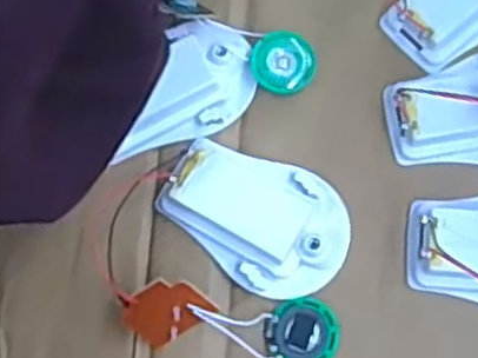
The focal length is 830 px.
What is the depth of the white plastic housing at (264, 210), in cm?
34.1
